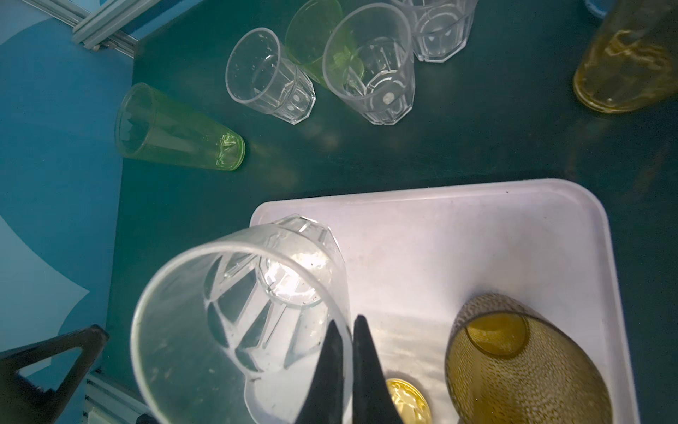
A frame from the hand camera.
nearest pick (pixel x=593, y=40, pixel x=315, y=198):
pixel x=593, y=40
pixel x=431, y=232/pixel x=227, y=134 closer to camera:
pixel x=431, y=232
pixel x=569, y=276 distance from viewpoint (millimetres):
204
